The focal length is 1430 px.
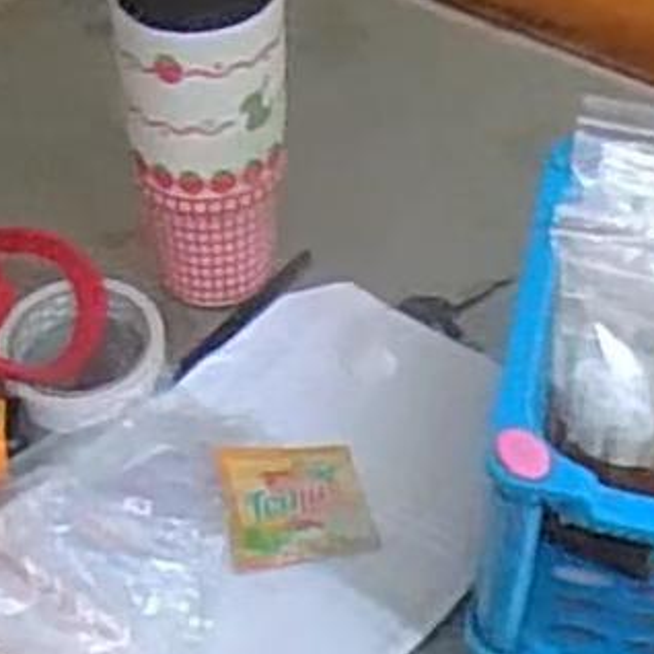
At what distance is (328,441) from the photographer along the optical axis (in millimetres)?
794

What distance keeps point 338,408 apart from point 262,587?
0.122 meters

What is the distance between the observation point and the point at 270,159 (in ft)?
2.594

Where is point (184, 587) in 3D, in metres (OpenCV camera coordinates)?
(-0.072, 0.131, 0.727)

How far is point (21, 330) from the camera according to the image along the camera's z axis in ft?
2.710

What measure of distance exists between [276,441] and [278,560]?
0.245 ft

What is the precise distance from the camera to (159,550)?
733mm

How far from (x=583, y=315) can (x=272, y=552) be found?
0.214m

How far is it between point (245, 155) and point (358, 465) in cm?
18.0

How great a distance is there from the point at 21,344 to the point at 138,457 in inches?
4.71

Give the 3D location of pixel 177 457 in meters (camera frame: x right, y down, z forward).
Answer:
(-0.079, 0.069, 0.758)

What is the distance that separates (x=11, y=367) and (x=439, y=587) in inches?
10.73

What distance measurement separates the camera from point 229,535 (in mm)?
744

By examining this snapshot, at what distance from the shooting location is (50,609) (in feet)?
2.344

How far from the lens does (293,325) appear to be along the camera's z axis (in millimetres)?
844

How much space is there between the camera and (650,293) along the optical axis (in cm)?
63.1

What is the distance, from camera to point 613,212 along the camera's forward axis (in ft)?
2.144

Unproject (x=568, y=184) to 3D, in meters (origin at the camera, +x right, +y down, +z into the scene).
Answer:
(0.110, -0.065, 0.659)
